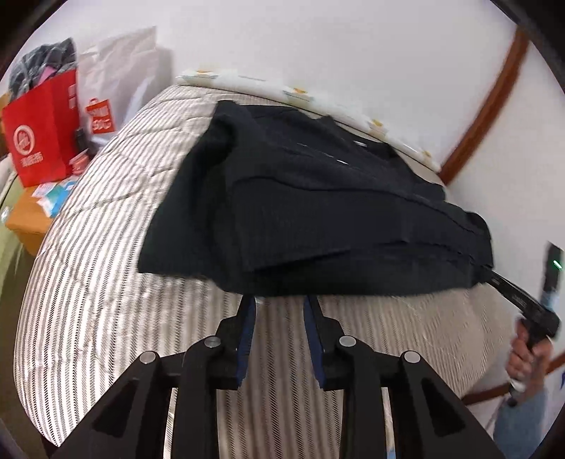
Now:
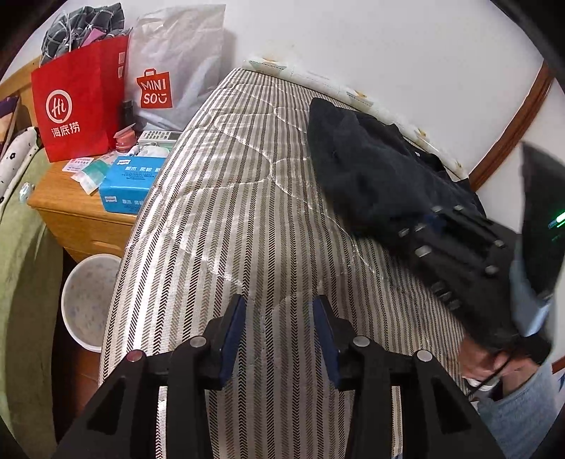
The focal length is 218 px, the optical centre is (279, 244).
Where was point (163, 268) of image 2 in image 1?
[48, 273]
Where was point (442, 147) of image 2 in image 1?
[406, 137]
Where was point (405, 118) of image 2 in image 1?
[357, 110]
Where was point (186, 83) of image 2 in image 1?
[127, 106]
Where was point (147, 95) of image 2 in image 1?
[95, 122]
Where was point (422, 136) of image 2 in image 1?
[378, 127]
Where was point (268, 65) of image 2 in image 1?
[200, 77]
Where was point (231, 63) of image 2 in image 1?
[170, 79]
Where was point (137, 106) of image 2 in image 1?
[89, 132]
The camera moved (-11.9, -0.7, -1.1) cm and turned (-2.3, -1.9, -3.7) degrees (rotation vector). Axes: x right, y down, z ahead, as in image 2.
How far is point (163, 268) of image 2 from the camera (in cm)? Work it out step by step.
Match in image 1: (48, 273)
Lens distortion: too large to triangulate
Depth ≈ 11.6 cm
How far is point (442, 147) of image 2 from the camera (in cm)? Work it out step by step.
Match in image 1: (406, 137)
Lens distortion: too large to triangulate
Depth ≈ 55.2 cm
